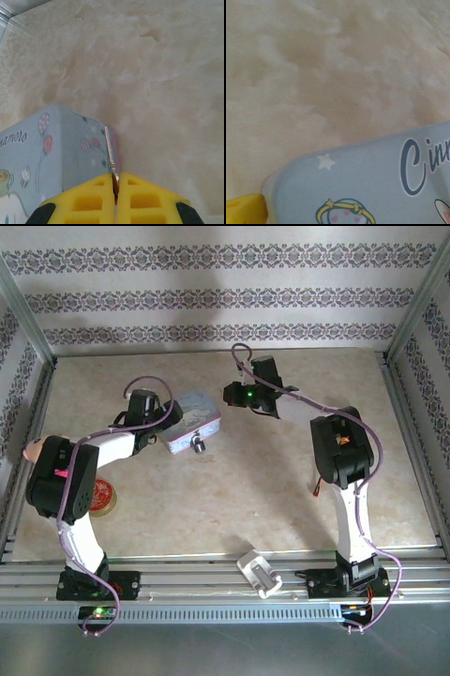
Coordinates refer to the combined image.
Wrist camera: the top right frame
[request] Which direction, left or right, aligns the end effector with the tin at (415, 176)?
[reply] right
